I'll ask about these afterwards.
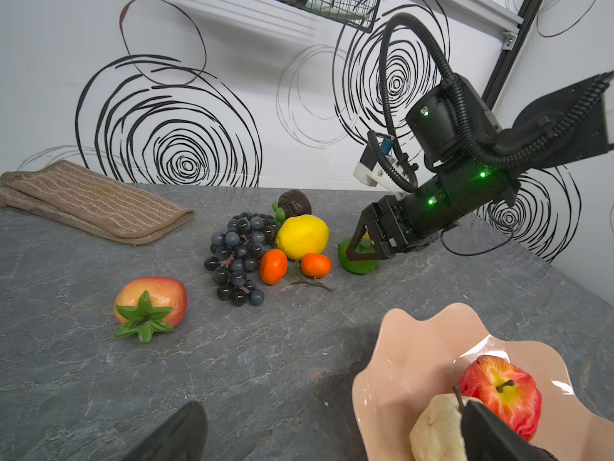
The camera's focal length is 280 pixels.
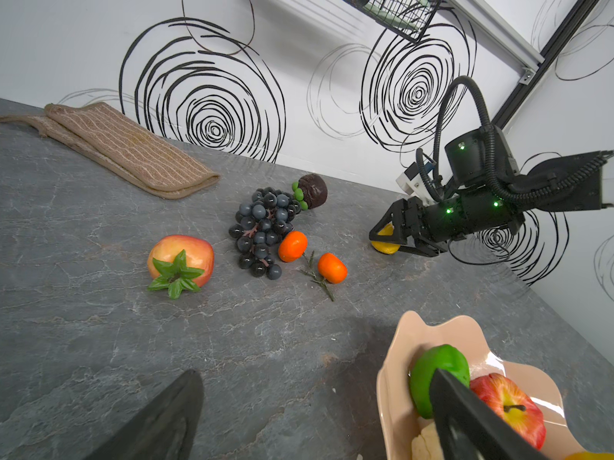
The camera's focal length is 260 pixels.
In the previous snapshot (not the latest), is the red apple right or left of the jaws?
right

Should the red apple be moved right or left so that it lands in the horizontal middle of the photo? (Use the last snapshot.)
left

